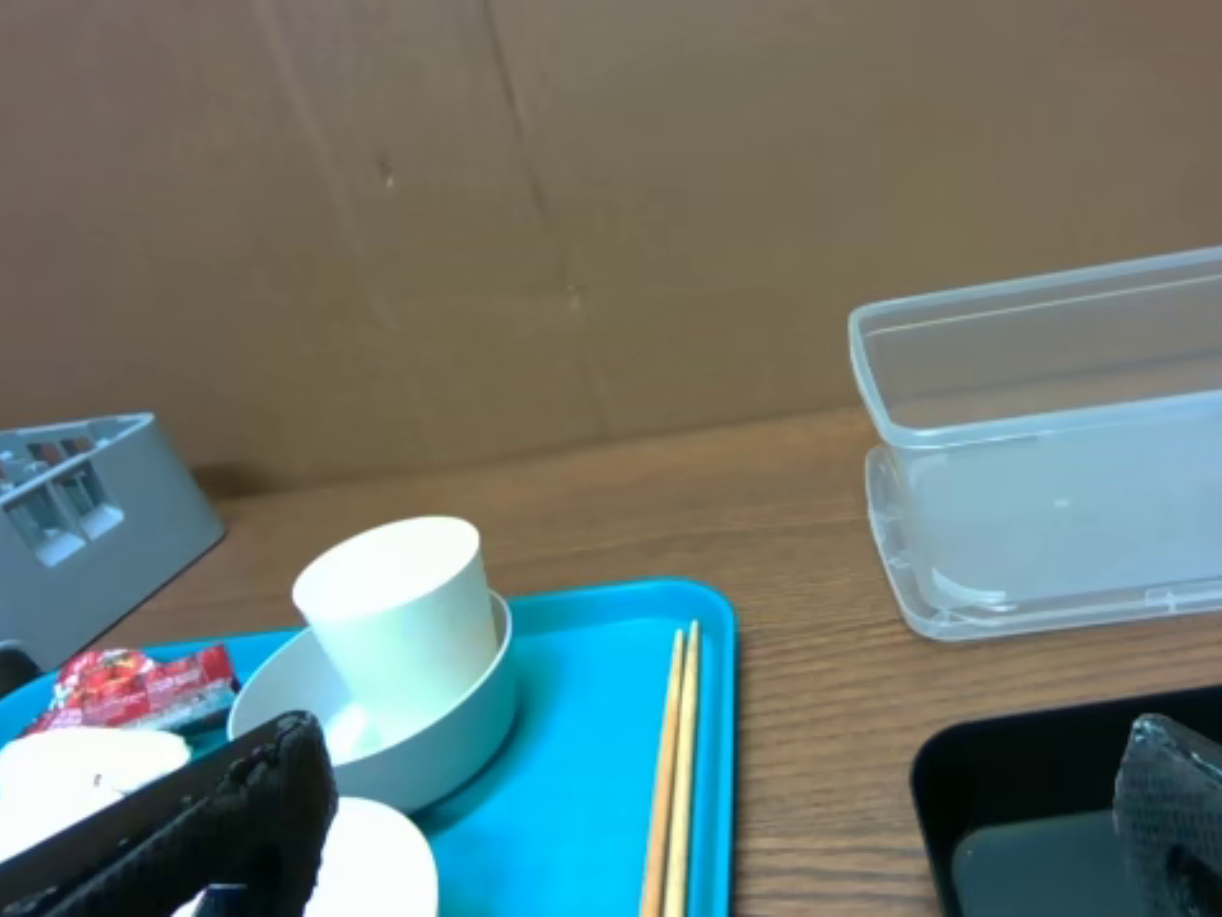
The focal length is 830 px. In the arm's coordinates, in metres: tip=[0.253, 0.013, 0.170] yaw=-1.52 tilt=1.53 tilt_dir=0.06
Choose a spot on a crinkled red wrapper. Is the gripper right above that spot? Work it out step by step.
Crinkled red wrapper: at (120, 689)
Where the gripper would land: below the image
Error right in the image ≈ -0.336 m
Error up in the image ≈ 0.239 m
Image right, in the arm's axes = (cos(yaw), sin(yaw)) = (cos(-1.52), sin(-1.52)) = (0.051, -0.999)
Image up, in the arm's axes = (-sin(yaw), cos(yaw)) = (0.999, 0.051)
Move = error right × image right + error up × image up = -0.336 × (0.051, -0.999) + 0.239 × (0.999, 0.051) = (0.222, 0.348) m
Target = tip + move = (0.253, 0.013) + (0.222, 0.348) = (0.475, 0.361) m
Distance to move = √(0.222² + 0.348²) = 0.413 m
Lined up (within 0.02 m)? 0.413 ≥ 0.02, so no
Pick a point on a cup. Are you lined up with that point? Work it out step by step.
Cup: at (390, 594)
Where the gripper would land: below the image
Error right in the image ≈ -0.161 m
Error up in the image ≈ 0.208 m
Image right, in the arm's axes = (cos(yaw), sin(yaw)) = (cos(-1.52), sin(-1.52)) = (0.051, -0.999)
Image up, in the arm's axes = (-sin(yaw), cos(yaw)) = (0.999, 0.051)
Move = error right × image right + error up × image up = -0.161 × (0.051, -0.999) + 0.208 × (0.999, 0.051) = (0.200, 0.171) m
Target = tip + move = (0.253, 0.013) + (0.200, 0.171) = (0.453, 0.184) m
Distance to move = √(0.200² + 0.171²) = 0.263 m
Lined up (within 0.02 m)? 0.263 ≥ 0.02, so no
